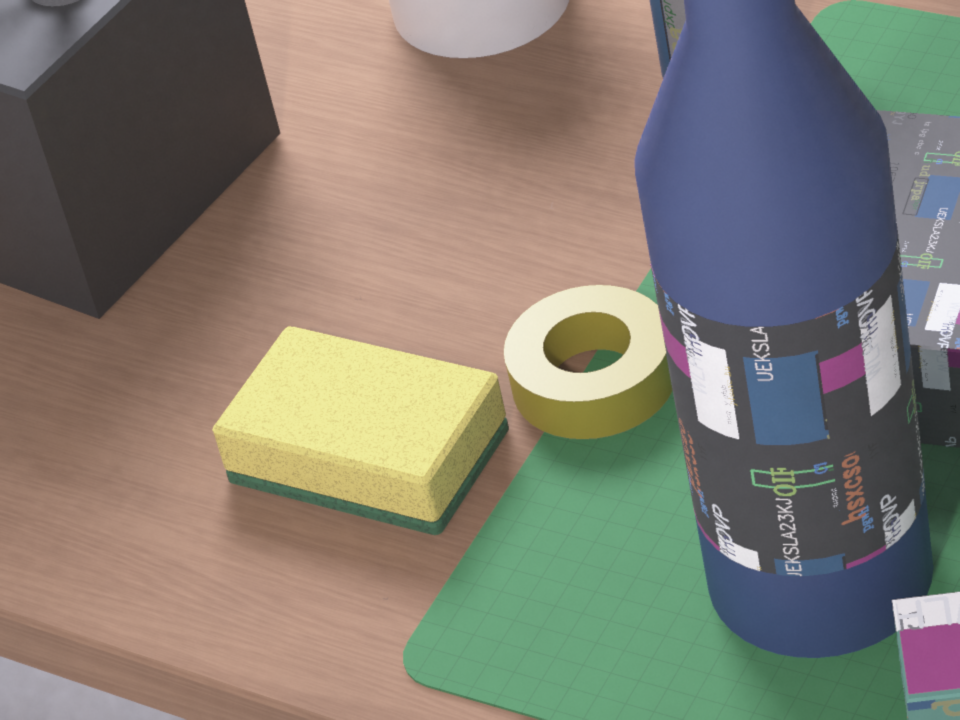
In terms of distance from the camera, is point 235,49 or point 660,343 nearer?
point 660,343

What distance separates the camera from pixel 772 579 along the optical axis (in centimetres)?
106.4

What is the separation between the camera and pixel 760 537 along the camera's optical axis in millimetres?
1051

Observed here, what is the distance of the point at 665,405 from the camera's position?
1183 mm

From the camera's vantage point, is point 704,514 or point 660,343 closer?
point 704,514

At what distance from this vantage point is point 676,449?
116.6 cm

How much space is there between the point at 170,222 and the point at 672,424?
233 millimetres

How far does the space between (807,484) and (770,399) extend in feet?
0.127

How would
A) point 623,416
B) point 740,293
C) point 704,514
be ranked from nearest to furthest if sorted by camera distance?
point 740,293 → point 704,514 → point 623,416

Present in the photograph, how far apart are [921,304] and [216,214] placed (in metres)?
0.312

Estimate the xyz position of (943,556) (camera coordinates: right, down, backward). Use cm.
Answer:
(15.5, 6.6, -110.9)

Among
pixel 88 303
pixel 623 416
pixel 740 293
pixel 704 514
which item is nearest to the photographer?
pixel 740 293

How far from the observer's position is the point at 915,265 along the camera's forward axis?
3.754 ft

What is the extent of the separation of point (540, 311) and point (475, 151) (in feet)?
0.412

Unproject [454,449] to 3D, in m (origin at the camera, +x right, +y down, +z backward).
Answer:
(-0.009, 0.031, -1.151)

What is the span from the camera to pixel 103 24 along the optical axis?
1220mm

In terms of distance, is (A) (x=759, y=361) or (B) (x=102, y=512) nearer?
(A) (x=759, y=361)

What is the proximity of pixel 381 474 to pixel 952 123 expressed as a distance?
245 mm

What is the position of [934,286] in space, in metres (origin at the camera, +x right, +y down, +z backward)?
(0.156, -0.025, -1.135)

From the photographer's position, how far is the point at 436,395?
1.167 meters

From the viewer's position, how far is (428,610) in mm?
1130

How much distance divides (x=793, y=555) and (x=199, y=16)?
355 millimetres

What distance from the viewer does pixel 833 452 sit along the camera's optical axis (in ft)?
3.354
